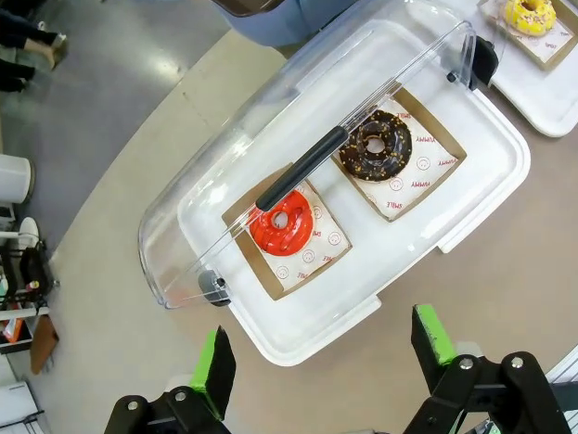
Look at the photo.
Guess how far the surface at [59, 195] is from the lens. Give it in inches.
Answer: roughly 79.2 inches
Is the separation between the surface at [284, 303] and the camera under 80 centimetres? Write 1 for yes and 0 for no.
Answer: 1
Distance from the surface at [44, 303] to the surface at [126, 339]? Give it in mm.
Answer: roughly 1000 millimetres
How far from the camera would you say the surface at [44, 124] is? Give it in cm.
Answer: roughly 220.7 centimetres
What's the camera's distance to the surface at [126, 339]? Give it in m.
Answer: roughly 1.593 metres
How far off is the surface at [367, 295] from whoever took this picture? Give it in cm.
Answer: roughly 40.8 centimetres
